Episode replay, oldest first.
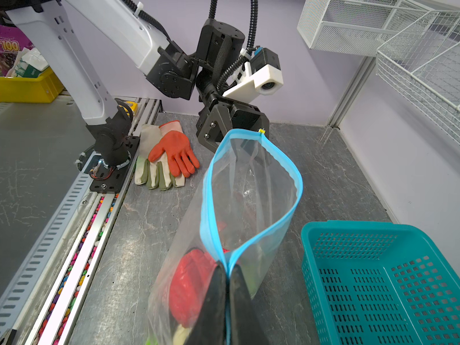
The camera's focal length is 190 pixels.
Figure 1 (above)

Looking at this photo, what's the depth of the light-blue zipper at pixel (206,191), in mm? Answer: 118
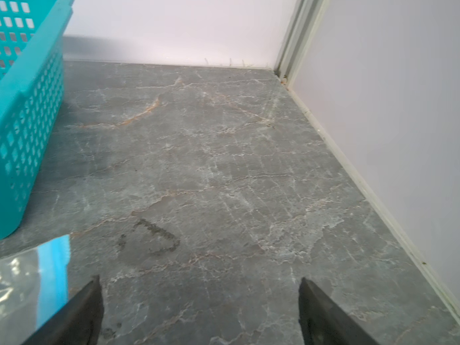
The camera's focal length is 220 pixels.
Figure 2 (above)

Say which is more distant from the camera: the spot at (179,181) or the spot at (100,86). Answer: spot at (100,86)
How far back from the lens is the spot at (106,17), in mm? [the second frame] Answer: 326
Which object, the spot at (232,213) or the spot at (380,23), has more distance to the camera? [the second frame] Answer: spot at (380,23)
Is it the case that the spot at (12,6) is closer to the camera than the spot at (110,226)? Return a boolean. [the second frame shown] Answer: False
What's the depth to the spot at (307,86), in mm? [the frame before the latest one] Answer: 731
